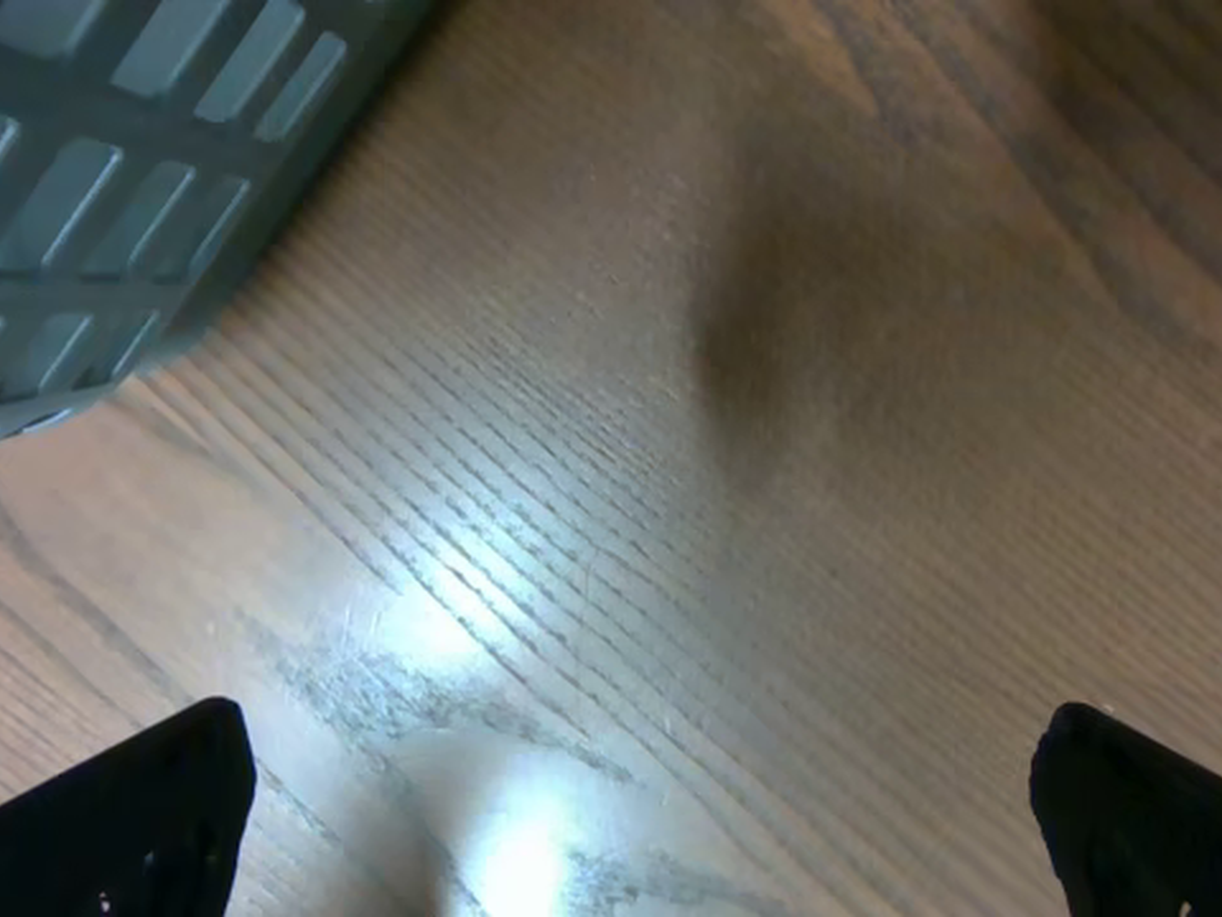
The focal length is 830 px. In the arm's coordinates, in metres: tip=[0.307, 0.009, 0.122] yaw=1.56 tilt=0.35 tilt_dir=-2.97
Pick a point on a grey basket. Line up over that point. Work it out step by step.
Grey basket: pixel (72, 143)
Spot straight below the gripper: (668, 528)
Offset right in the picture ≈ -0.089 m
Offset up in the picture ≈ 0.077 m
Picture right, in the arm's axes = (cos(yaw), sin(yaw)) = (cos(1.56), sin(1.56)) = (0.011, 1.000)
Picture up, in the arm's axes = (-sin(yaw), cos(yaw)) = (-1.000, 0.011)
Move = offset right * picture right + offset up * picture up = -0.089 * (0.011, 1.000) + 0.077 * (-1.000, 0.011) = (-0.078, -0.088) m
Goal = tip + move = (0.307, 0.009) + (-0.078, -0.088) = (0.229, -0.079) m
Length of the move = sqrt((-0.078)^2 + (-0.088)^2) = 0.118 m
Lined up already (within 0.02 m)? 0.118 >= 0.02, so no
